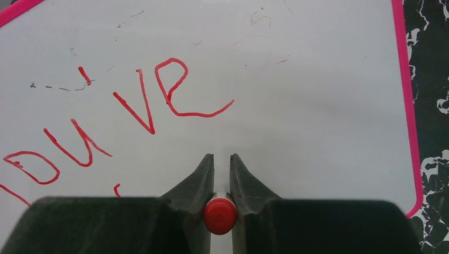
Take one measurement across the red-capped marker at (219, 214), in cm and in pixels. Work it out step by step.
Physical size ≈ 1.3 cm
Endpoints: (214, 197), (226, 232)
Size in pixels = √((226 - 214)² + (232 - 197)²) = 37 px
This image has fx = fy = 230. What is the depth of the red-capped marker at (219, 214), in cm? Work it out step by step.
Distance from the camera = focal length × physical size / size in pixels = 230 × 1.3 / 37 = 8.1 cm
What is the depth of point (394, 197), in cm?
20.9
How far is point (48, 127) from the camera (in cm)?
16.5
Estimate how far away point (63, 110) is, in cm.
16.0
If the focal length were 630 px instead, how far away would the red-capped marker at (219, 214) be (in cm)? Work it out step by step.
Distance from the camera = focal length × physical size / size in pixels = 630 × 1.3 / 37 = 22.1 cm
